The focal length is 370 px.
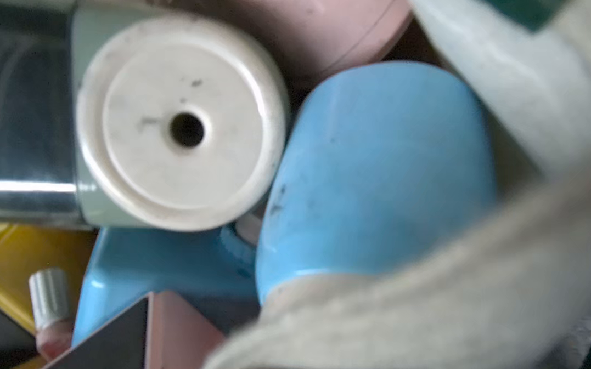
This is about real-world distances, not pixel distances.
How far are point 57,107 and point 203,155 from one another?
1.50 inches

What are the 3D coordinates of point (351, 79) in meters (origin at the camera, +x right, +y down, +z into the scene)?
(0.016, -0.026, 0.101)

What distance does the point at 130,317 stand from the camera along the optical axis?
11.3cm

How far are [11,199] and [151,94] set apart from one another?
0.048 metres

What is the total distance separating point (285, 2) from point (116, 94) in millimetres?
51

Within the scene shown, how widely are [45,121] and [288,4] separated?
0.233 feet

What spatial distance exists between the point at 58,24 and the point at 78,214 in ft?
0.157

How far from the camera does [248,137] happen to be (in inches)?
4.15

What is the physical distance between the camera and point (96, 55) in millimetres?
99

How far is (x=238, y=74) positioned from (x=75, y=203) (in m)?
0.059

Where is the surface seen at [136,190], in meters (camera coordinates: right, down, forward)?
(-0.043, 0.002, 0.105)

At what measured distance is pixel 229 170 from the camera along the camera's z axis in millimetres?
107

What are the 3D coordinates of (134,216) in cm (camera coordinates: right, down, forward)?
(-4.6, 0.9, 11.0)

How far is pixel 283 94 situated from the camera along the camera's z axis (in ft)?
0.347

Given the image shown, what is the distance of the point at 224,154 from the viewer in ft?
0.349

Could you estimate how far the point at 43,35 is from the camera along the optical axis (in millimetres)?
102

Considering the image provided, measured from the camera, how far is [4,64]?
10.0cm

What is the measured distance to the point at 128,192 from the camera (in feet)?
0.343
